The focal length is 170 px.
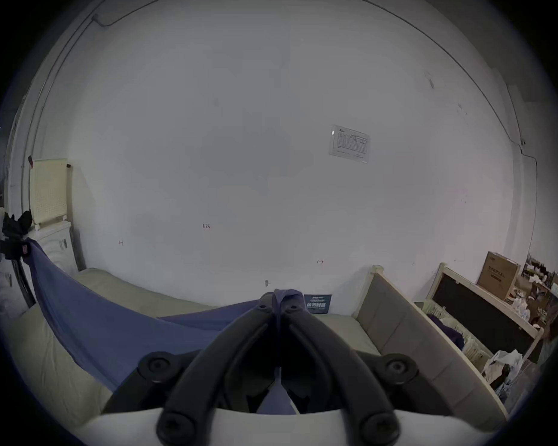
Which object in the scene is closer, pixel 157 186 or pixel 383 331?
pixel 383 331

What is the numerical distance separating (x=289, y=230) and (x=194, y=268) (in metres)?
0.560

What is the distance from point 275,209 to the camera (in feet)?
2.669

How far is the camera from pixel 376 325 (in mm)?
680

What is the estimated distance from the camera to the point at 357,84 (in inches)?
26.86

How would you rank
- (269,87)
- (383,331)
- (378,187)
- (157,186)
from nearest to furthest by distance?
1. (383,331)
2. (269,87)
3. (157,186)
4. (378,187)

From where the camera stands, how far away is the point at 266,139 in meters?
0.738

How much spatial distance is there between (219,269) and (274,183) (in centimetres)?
53.0

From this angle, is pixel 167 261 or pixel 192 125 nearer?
pixel 192 125

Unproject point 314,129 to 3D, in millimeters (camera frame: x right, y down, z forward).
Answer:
(173, -457, 739)

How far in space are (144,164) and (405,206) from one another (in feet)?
5.002

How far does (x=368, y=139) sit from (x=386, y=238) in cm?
58.2

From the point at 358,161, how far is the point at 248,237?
68.5 cm

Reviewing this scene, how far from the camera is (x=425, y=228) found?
909 millimetres

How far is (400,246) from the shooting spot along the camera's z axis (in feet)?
3.014

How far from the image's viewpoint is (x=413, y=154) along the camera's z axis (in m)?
0.792

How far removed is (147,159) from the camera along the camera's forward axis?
0.701m

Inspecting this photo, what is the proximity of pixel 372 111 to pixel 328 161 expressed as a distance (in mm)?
429

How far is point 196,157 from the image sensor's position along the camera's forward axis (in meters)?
0.729

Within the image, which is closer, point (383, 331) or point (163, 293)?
point (383, 331)

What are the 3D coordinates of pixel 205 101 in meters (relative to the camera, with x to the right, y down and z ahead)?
(-0.368, -0.610, 0.664)

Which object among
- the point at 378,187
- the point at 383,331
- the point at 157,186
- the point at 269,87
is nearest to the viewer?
the point at 383,331

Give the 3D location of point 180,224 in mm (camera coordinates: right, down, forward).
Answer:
(-510, 10, 793)
